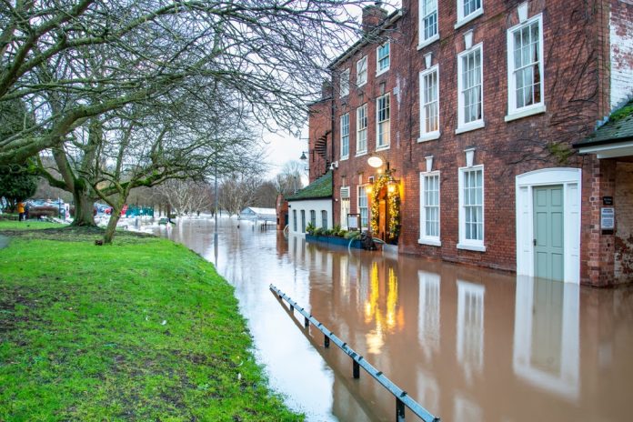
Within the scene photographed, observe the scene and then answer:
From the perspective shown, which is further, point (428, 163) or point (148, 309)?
point (428, 163)

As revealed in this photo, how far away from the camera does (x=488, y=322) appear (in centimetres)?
703

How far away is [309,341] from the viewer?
6207 millimetres

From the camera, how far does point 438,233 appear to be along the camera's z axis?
591 inches

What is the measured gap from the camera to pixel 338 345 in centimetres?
518

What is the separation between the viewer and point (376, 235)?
60.8 feet

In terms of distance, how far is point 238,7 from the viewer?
4.68m

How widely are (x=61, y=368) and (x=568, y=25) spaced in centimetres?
1155

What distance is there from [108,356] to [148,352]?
0.45 metres

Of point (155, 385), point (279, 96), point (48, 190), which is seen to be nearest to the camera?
point (155, 385)

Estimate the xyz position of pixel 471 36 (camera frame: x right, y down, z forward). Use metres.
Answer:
(4.58, -5.15, 13.09)

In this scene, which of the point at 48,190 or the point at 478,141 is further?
the point at 48,190

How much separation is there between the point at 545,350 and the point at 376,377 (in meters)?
2.79

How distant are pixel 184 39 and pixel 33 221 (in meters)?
38.1

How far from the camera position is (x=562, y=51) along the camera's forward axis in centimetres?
1021

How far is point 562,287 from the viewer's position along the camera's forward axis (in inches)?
381

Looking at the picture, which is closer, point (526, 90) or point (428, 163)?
point (526, 90)

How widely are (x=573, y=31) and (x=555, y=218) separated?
427 cm

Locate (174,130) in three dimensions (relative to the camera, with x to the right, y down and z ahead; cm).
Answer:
(-411, -233, 1280)

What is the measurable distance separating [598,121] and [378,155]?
9.82m

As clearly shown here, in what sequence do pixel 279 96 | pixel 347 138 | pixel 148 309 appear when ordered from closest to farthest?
pixel 279 96, pixel 148 309, pixel 347 138

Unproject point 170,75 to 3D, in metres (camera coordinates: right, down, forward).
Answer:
(-1.65, -1.52, 5.00)

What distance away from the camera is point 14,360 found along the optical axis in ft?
13.4
